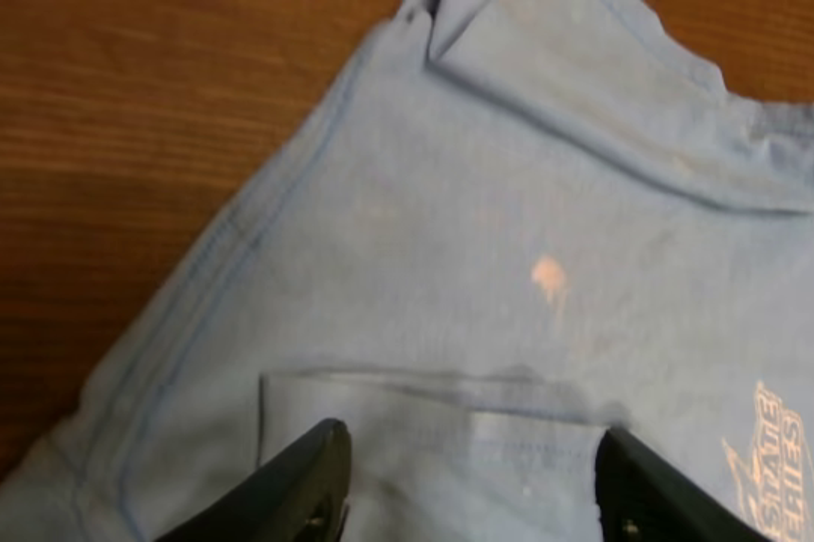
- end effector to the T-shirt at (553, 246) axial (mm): 98
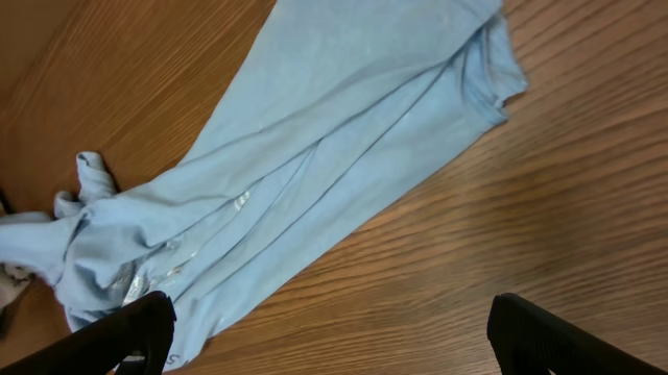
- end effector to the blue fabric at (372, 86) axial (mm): 206
